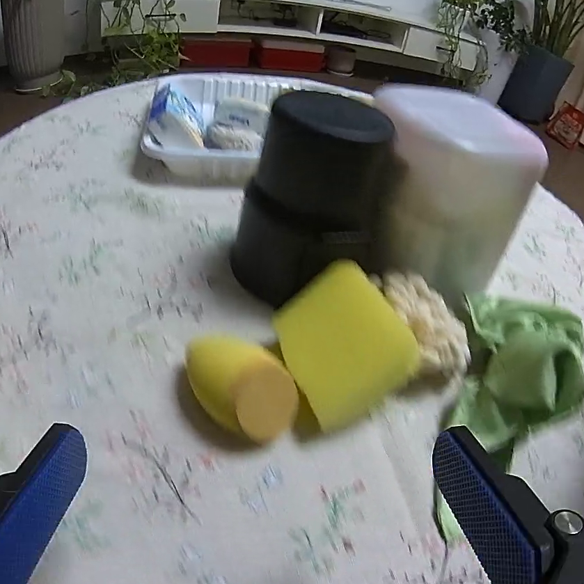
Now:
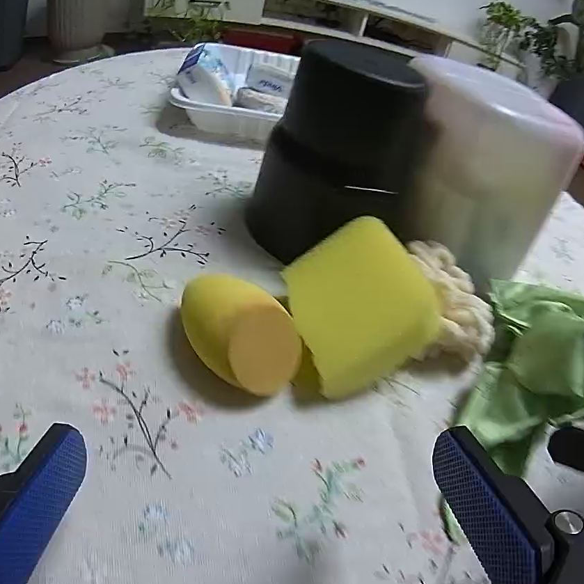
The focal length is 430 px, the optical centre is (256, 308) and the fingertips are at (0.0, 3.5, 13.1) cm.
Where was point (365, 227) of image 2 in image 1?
[343, 271]
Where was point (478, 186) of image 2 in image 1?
[447, 216]
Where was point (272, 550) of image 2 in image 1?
[293, 570]
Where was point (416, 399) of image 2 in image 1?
[405, 421]
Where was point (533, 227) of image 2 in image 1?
[502, 243]
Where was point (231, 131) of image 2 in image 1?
[205, 172]
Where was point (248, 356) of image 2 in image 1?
[252, 410]
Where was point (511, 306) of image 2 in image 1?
[486, 322]
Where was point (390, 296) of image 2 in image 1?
[371, 339]
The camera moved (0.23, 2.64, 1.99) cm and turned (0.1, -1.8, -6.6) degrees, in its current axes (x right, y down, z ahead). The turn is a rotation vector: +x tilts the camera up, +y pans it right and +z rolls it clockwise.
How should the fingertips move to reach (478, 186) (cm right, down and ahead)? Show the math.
In image 1: (447, 216)
Lens distortion: too large to triangulate
Depth ≈ 19.7 cm
Right of the camera ≈ 11.6 cm
Down from the camera ≈ -6.4 cm
Offset = (right, down, depth) - fingertips = (11.6, -6.4, 19.7) - (0.0, 3.5, 13.1) = (11.6, -9.9, 6.6) cm
If I closed now, would that point be between the fingertips? no
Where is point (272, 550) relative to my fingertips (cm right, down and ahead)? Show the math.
In image 1: (293, 570)
Lens distortion: too large to triangulate
Depth ≈ 13.8 cm
Right of the camera ≈ 0.6 cm
Down from the camera ≈ 8.8 cm
Offset = (right, down, depth) - fingertips = (0.6, 8.8, 13.8) - (0.0, 3.5, 13.1) = (0.6, 5.3, 0.7) cm
If I closed now, would that point be between the fingertips? no
